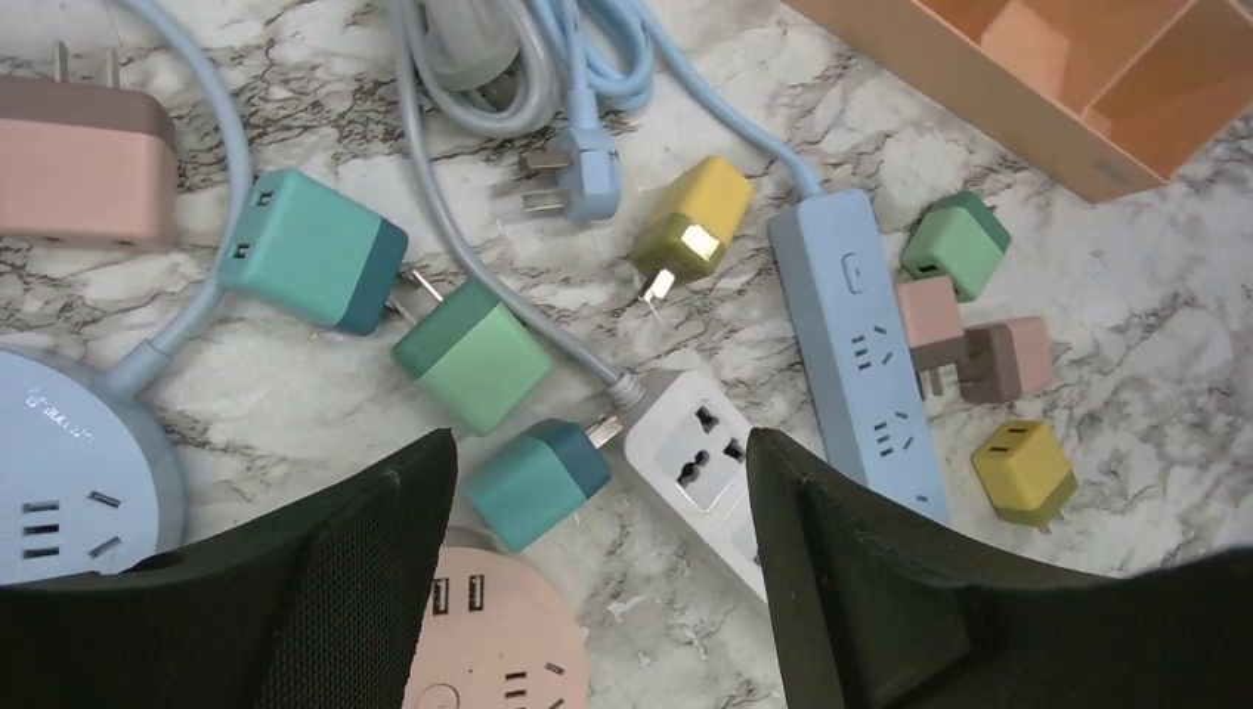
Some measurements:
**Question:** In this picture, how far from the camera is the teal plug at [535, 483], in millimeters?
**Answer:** Approximately 221 mm

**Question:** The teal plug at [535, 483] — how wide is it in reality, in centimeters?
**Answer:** Approximately 3.2 cm

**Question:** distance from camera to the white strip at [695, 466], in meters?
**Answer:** Approximately 0.260 m

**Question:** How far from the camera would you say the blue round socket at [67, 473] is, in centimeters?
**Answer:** Approximately 18.0 cm

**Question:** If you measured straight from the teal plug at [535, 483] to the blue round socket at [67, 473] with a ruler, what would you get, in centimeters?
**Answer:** Approximately 13.4 cm

